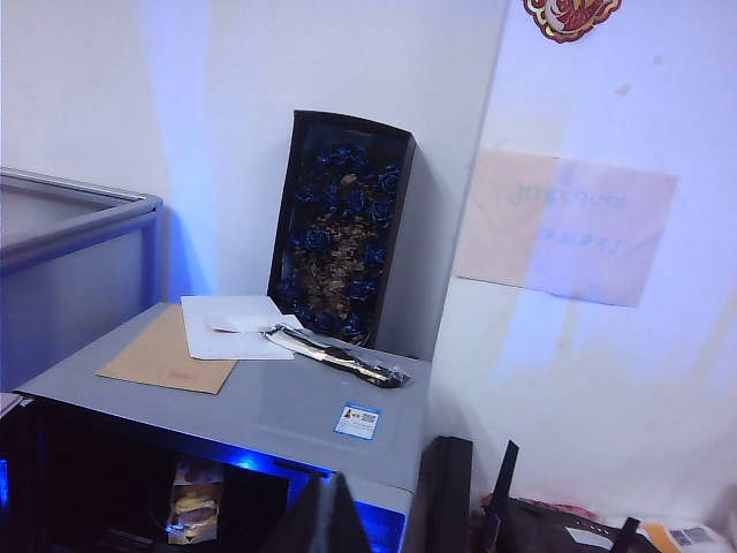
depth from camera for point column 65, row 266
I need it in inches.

Point column 65, row 266 sits about 33.3 in away.

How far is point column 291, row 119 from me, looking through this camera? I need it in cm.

Its depth is about 103.1 cm.

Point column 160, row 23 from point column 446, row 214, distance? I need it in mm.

Straight line: 665 mm.

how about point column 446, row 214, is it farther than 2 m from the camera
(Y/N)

N

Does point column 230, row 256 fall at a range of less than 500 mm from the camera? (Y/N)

N

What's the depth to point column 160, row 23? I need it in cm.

The camera is 101.7 cm from point column 160, row 23.

